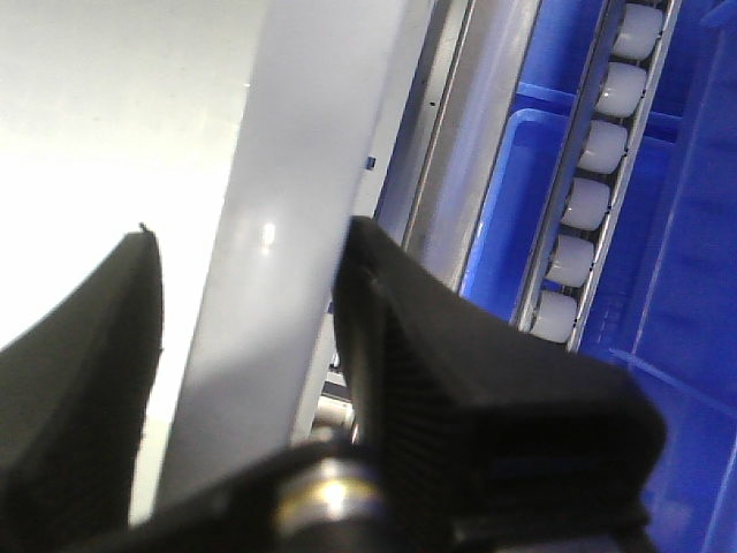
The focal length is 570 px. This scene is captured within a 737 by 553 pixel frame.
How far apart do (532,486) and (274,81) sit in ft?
0.225

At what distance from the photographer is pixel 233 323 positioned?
9.0 cm

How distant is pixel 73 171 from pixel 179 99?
61 mm

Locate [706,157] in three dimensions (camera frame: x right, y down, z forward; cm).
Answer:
(16.8, -5.0, 28.4)

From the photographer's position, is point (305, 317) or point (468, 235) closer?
point (305, 317)

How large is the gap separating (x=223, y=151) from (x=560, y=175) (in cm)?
19.0

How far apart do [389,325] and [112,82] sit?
244 millimetres

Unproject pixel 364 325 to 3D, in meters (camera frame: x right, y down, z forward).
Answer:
(-0.001, 0.012, 0.101)

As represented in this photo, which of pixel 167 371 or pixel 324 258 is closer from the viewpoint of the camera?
pixel 324 258

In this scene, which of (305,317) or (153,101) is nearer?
(305,317)

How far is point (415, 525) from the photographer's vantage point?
74mm

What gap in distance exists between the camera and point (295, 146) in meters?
0.091

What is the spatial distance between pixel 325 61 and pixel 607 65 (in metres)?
0.287

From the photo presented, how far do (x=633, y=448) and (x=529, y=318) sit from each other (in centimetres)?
28.6

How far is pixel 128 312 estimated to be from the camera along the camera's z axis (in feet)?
0.297

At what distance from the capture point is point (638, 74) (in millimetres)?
322

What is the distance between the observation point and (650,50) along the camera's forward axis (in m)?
0.320

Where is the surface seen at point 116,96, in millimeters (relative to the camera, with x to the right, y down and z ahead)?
(-120, -77, 273)

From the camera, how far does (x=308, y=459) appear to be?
0.063 metres

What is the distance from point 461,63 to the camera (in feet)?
0.968

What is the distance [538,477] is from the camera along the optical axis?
0.198 feet
